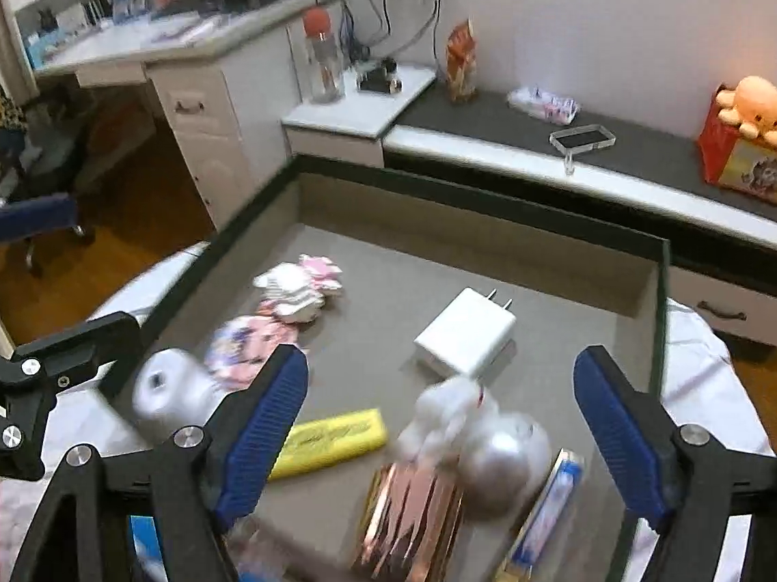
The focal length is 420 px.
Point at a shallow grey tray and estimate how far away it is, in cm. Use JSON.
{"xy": [652, 294], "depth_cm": 24.1}
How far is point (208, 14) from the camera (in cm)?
94.8
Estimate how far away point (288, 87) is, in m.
1.036
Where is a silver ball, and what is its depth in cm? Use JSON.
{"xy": [505, 451], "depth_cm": 17.0}
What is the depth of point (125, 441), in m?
0.200
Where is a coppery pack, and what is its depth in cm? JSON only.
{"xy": [413, 520], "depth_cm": 15.1}
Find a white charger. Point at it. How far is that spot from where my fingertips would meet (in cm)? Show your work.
Where the fingertips would meet: pixel (442, 358), depth ≈ 12.9 cm
White charger: pixel (465, 339), depth ≈ 23.5 cm
Forward = object depth - fingertip depth = 23.5 - 12.9 = 10.6 cm
Right of the fingertips ≈ 1.4 cm
Down from the fingertips ≈ 1.8 cm
Distance = sqrt(forward^2 + right^2 + down^2) = sqrt(10.6^2 + 1.4^2 + 1.8^2) = 10.8 cm
